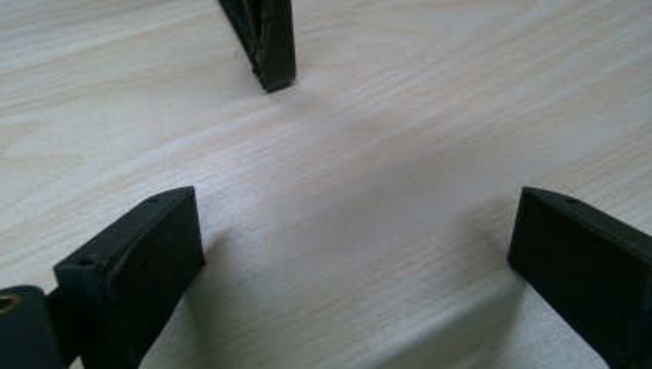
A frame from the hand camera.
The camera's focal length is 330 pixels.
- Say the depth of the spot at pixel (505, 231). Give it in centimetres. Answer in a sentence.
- The estimated depth of the spot at pixel (505, 231) from the camera is 10.4 centimeters.
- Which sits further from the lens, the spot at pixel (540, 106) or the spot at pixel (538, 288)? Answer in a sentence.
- Out of the spot at pixel (538, 288) and the spot at pixel (540, 106), the one further from the camera is the spot at pixel (540, 106).
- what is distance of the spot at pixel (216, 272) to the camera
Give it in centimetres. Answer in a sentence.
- In camera coordinates, the spot at pixel (216, 272) has a depth of 9.9 centimeters.
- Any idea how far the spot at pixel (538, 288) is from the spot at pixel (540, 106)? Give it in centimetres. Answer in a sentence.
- The estimated distance from the spot at pixel (540, 106) to the spot at pixel (538, 288) is 7.7 centimeters.
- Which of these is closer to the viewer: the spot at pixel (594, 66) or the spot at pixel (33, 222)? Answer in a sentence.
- Of the spot at pixel (33, 222) and the spot at pixel (594, 66), the one nearer the lens is the spot at pixel (33, 222).
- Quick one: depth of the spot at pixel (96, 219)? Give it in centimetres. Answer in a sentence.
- The z-distance from the camera to the spot at pixel (96, 219) is 10.6 centimeters.
